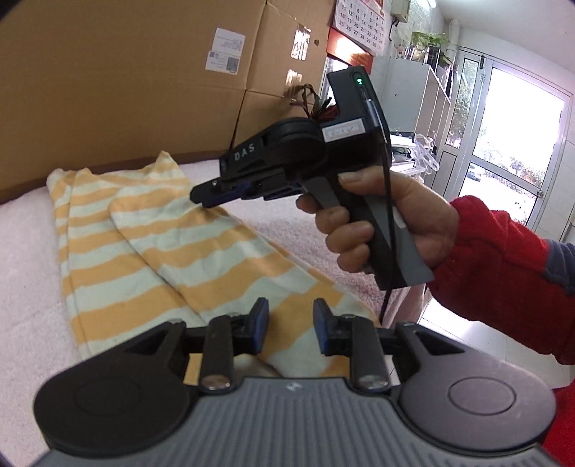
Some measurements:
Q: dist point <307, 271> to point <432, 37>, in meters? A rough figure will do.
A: 1.60
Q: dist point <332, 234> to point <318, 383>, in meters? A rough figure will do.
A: 0.14
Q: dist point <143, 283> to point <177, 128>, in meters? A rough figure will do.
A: 0.37
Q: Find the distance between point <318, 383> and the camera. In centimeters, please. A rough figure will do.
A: 6
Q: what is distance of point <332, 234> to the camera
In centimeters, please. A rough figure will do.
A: 20
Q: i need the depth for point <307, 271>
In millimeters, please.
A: 199
